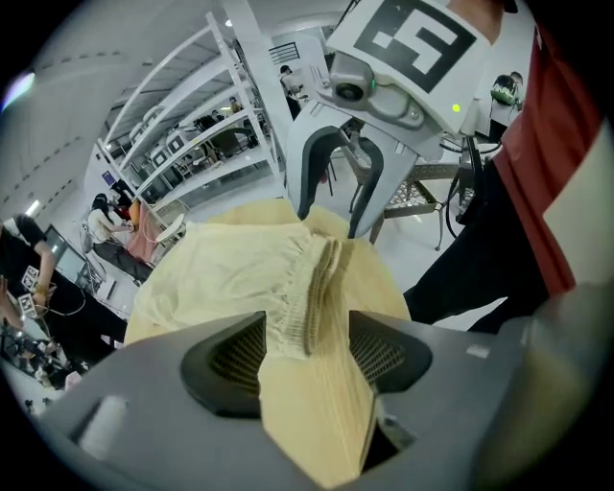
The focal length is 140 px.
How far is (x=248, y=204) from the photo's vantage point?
14.92 inches

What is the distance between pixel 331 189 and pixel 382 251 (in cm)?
90.1

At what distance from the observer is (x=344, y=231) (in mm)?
230

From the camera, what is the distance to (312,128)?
9.9 cm

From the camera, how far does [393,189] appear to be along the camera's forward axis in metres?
0.099

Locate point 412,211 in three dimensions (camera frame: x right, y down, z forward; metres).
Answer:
(0.583, -0.165, 0.680)

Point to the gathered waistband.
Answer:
(311, 288)

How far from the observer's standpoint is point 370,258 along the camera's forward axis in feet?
0.632

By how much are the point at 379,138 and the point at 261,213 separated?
11.72 inches

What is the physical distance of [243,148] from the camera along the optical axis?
6.012 feet

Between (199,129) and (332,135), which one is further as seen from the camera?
(199,129)

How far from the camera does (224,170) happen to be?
1336 millimetres

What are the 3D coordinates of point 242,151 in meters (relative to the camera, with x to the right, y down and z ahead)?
(-0.940, -1.337, 1.821)

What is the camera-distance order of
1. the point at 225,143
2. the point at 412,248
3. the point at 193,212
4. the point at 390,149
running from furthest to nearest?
the point at 193,212
the point at 225,143
the point at 412,248
the point at 390,149

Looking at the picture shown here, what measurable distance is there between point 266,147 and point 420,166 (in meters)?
1.232

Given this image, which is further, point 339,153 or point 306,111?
point 339,153

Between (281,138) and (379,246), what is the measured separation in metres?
1.588

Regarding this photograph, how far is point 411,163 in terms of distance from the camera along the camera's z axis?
86mm
